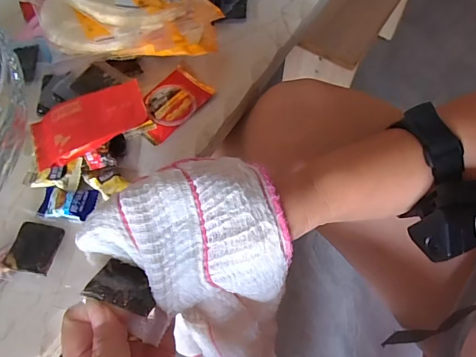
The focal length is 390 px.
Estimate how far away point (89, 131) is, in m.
0.333
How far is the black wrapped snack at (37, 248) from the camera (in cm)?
31.2
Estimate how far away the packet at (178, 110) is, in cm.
37.1
